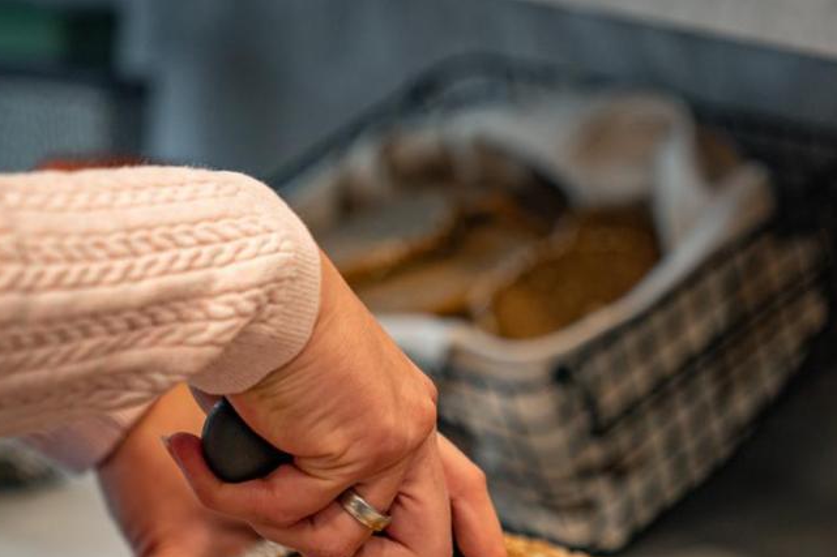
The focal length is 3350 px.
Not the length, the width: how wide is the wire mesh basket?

The span of the wire mesh basket from edge to edge is 0.9 feet.

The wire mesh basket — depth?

The wire mesh basket is at a depth of 5.8 feet.

